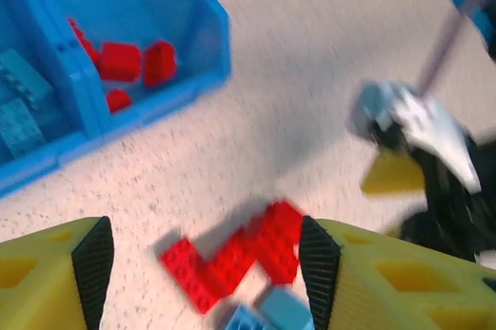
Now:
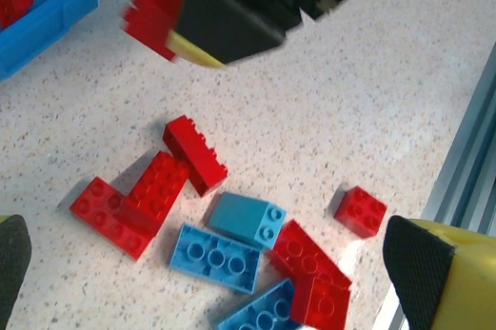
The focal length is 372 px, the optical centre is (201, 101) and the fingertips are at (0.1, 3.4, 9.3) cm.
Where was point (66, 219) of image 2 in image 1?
[150, 260]
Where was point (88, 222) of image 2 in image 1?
[171, 271]
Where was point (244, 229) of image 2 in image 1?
[291, 328]
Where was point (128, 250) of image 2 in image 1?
[197, 306]
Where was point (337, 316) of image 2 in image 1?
out of view
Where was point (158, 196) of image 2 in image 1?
[232, 272]
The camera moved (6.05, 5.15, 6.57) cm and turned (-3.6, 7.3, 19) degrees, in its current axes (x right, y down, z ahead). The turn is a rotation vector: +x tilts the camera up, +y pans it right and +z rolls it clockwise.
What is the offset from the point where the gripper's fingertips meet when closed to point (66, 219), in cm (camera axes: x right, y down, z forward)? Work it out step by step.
In image 1: (150, 260)
Lens distortion: small
Without the rotation = (150, 260) rotated by (3.6, -7.3, -19) degrees = (154, 251)
Disparity in x = 154 - 66 = 88 px
Pixels from centre = 154 - 201 = -47 px
Depth = (focal length * move right - pixels from centre * move ahead) / disparity = (372 * 6.05 - (-47) * 6.57) / 88 = (2250.6 - (-308.79)) / 88 = 2559.39 / 88 = 29.1 cm
Right of the camera ~ -10.7 cm
Down from the camera ~ 9.3 cm
From the fingertips = (right, down, depth) - fingertips = (-10.7, 9.3, 29.1) - (0.1, 3.4, 9.3) = (-10.8, 5.9, 19.8) cm
If I closed now, would that point be between the fingertips? no
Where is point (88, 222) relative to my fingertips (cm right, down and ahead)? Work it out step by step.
In image 1: (171, 271)
Lens distortion: small
Without the rotation = (171, 271) rotated by (3.6, -7.3, -19) degrees = (178, 253)
Disparity in x = 178 - 88 = 90 px
Pixels from centre = 178 - 201 = -23 px
Depth = (focal length * move right - pixels from centre * move ahead) / disparity = (372 * 6.05 - (-23) * 6.57) / 90 = (2250.6 - (-151.11)) / 90 = 2401.71 / 90 = 26.7 cm
Right of the camera = (x - centre x) * depth / focal length = (88 - 201) * 26.7 / 372 = -8.1 cm
Down from the camera = (y - centre y) * depth / focal length = (222 - 101) * 26.7 / 372 = 8.7 cm
From the fingertips = (right, down, depth) - fingertips = (-8.1, 8.7, 26.7) - (0.1, 3.4, 9.3) = (-8.2, 5.3, 17.4) cm
If I closed now, would that point be between the fingertips? no
